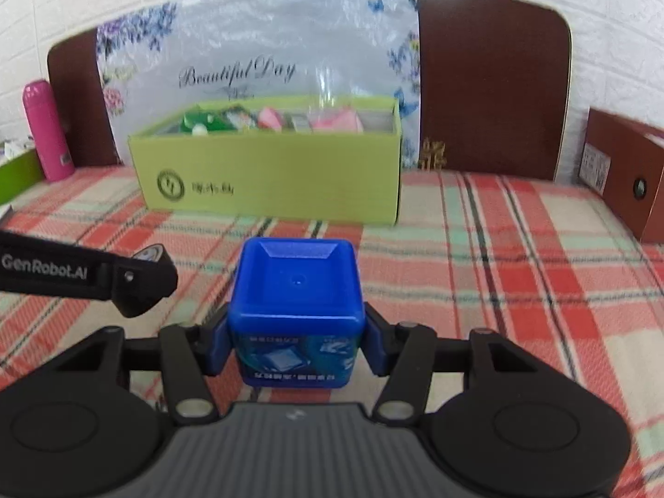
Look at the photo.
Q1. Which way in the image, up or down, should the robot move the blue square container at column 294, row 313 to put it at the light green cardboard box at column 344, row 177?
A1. up

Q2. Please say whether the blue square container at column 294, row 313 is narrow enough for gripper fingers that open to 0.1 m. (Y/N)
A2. Y

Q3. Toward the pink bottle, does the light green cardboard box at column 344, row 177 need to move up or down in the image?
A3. up

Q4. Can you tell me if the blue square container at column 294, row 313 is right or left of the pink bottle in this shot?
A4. right

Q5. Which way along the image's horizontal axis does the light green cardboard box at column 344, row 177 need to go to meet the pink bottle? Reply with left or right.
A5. left

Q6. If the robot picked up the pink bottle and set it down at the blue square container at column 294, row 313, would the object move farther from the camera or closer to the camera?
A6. closer

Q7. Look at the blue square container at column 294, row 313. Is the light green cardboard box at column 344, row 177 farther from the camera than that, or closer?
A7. farther

